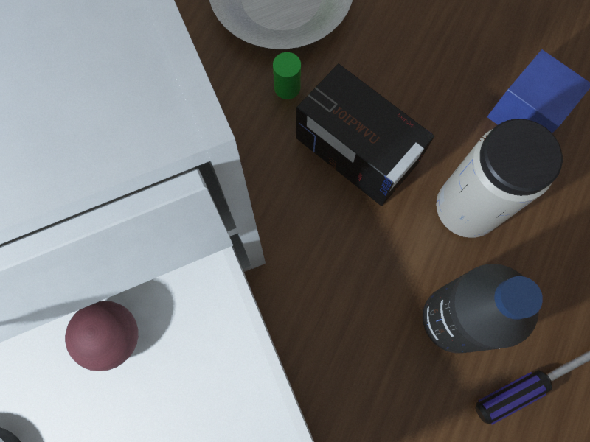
Does the block at column 542, row 93 or the ball at column 102, row 336 sit farther from the camera? Reply in plain English.
The block is the more distant one.
How much distance separates the camera from the box at column 361, row 134? Reply in plain English.
Depth: 52.7 centimeters.
What's the depth of the jar at column 499, row 177 in this frame? Reply in plain English.
Maybe 43.7 centimeters.
Depth of the surface at column 213, row 64 from the viewer? Reply in plain English.
Estimated at 63.2 centimeters.
Tell me how much more distant the surface at column 469, row 403 is than the surface at column 1, row 165. Reply in plain English.
Approximately 26.9 centimeters.
Report the depth value at the surface at column 79, row 317. Reply in plain English.
Roughly 48.1 centimeters from the viewpoint.
the depth at the surface at column 228, row 102? Reply in plain English.
61.9 centimeters or so.
